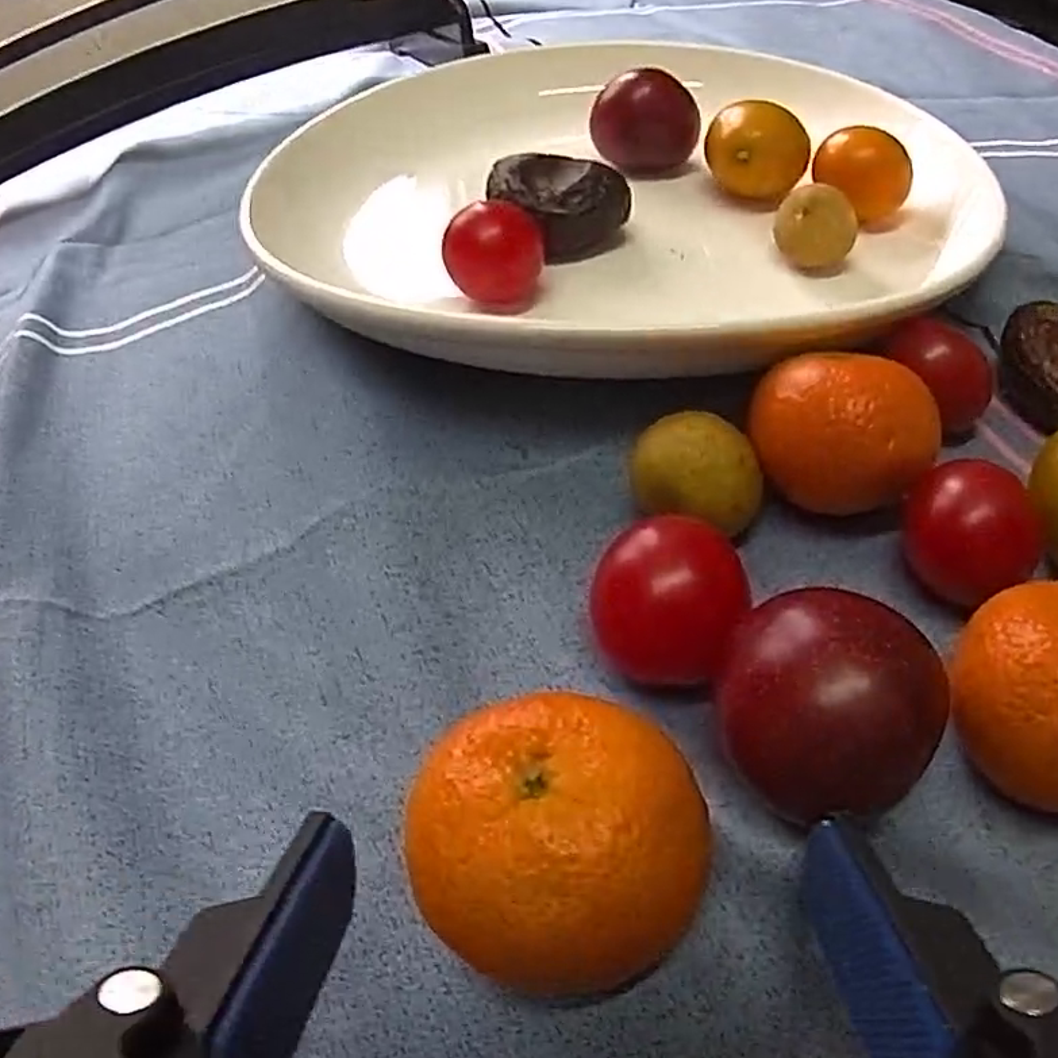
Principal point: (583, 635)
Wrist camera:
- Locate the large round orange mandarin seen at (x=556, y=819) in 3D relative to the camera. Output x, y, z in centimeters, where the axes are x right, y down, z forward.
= [-0.3, 2.6, 10.6]
